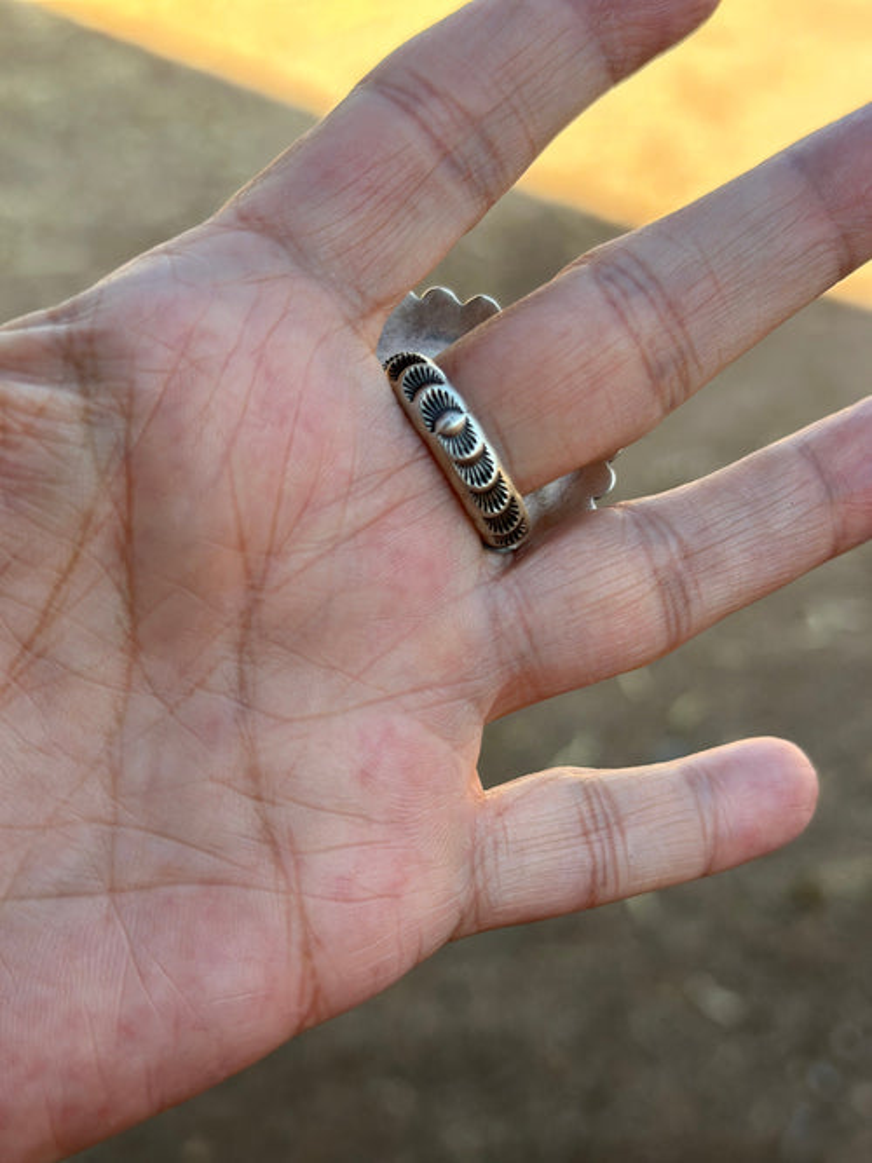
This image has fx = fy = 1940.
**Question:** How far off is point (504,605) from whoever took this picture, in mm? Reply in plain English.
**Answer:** The camera depth at point (504,605) is 199 mm.

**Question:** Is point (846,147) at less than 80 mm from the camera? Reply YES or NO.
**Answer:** NO

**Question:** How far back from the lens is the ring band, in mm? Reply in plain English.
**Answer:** Along the camera's viewing axis, the ring band is 195 mm out.

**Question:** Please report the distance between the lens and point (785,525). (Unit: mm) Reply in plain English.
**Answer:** From the viewpoint of this photo, point (785,525) is 201 mm away.

